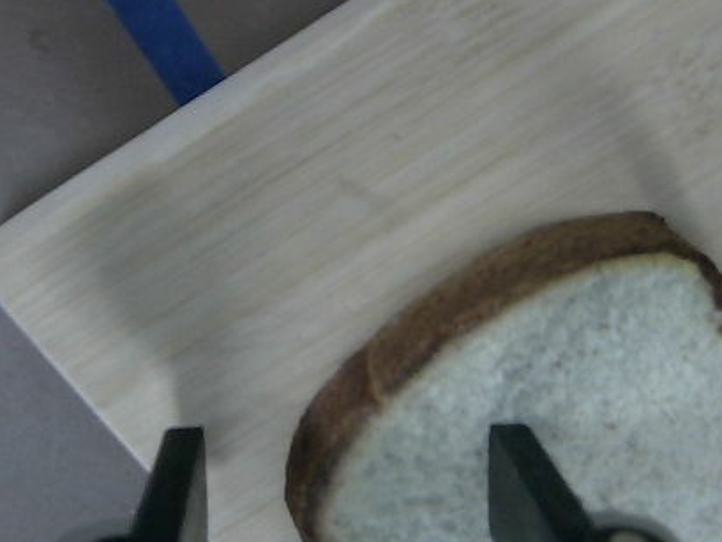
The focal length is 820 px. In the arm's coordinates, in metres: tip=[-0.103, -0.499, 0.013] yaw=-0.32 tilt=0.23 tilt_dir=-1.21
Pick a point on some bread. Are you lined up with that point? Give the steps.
Bread: pixel (595, 332)
Where the gripper would land: (345, 470)
Offset right in the picture ≈ 0.042 m
Offset up in the picture ≈ 0.033 m
Picture right, in the arm's axes = (cos(yaw), sin(yaw)) = (cos(-0.32), sin(-0.32)) = (0.949, -0.315)
Picture up, in the arm's axes = (-sin(yaw), cos(yaw)) = (0.315, 0.949)
Move = offset right · picture right + offset up · picture up = 0.042 · (0.949, -0.315) + 0.033 · (0.315, 0.949) = (0.050, 0.018) m
Target = tip + move = (-0.103, -0.499) + (0.050, 0.018) = (-0.053, -0.481) m
Length of the move = √(0.050² + 0.018²) = 0.053 m
Lined up (within 0.02 m)? 0.053 ≥ 0.02, so no
